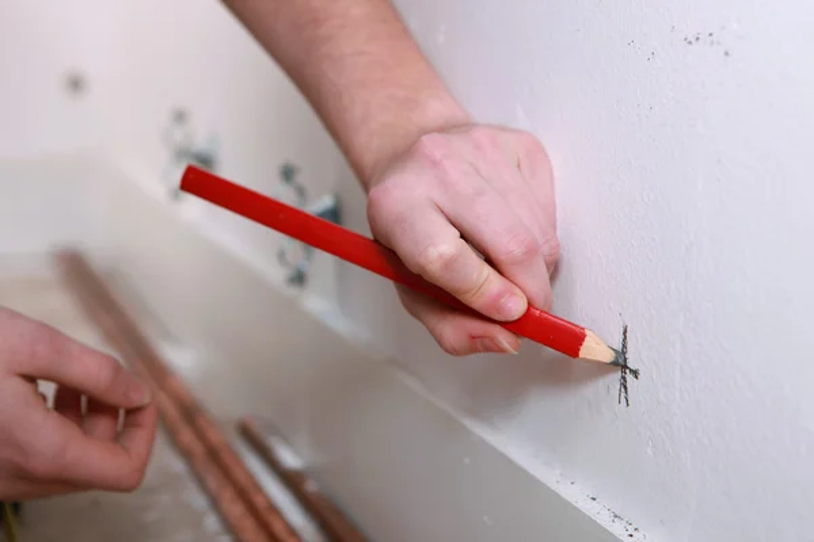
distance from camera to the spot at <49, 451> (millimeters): 450
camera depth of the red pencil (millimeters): 432
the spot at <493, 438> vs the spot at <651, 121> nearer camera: spot at <651, 121>
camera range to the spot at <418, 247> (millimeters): 402
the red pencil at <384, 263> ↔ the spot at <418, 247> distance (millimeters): 32
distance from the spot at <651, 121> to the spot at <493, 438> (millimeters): 150
